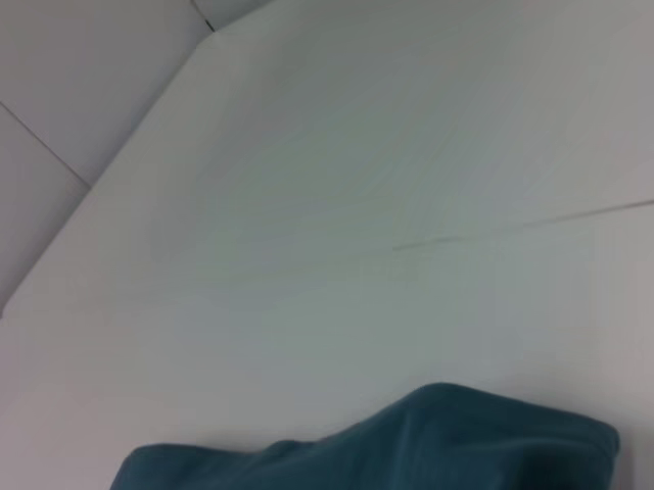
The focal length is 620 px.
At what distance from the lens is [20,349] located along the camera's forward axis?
62.9 cm

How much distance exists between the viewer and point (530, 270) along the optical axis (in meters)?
0.325

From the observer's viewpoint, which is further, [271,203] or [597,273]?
[271,203]

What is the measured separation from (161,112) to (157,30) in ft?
0.553

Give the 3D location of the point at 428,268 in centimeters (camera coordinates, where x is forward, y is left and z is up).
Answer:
(36.9, -5.7, -1.3)

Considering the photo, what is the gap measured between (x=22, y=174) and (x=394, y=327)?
2.105 ft

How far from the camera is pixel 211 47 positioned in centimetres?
100.6

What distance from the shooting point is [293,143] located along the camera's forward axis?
593 millimetres

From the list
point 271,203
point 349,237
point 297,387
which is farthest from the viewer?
point 271,203

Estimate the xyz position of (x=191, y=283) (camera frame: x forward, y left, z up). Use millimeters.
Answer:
(521, 119, -30)

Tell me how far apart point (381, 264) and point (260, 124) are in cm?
33.1

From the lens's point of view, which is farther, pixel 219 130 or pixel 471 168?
pixel 219 130

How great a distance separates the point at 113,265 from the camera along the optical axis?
63.8 centimetres

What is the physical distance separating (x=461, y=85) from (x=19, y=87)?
60.3 centimetres

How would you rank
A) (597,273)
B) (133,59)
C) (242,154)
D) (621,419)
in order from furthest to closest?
(133,59) > (242,154) > (597,273) > (621,419)

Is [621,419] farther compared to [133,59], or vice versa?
[133,59]

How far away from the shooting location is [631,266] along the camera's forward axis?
293 mm

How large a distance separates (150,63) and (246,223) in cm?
55.6

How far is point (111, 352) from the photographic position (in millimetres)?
518

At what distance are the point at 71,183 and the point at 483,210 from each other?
66.3cm

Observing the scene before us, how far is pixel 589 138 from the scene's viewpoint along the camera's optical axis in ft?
1.206

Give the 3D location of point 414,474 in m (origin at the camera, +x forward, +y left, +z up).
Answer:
(0.279, -0.036, -0.102)

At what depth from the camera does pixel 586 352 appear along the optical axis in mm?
277
